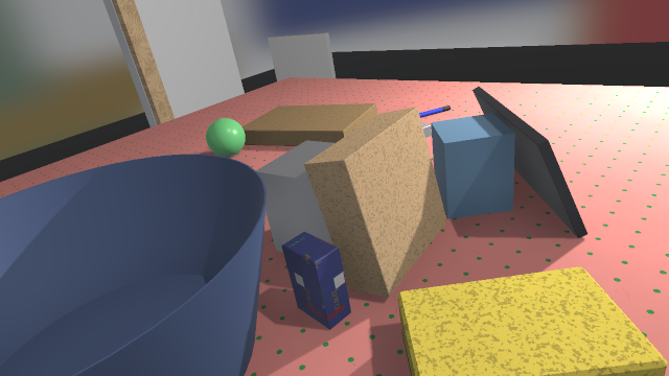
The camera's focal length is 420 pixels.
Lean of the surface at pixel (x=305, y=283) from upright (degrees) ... 0
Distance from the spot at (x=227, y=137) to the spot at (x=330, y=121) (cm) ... 15.1
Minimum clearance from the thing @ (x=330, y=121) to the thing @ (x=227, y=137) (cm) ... 1.1
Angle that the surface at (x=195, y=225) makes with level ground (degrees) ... 72
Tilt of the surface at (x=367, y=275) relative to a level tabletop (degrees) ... 90
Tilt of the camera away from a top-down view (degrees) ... 64
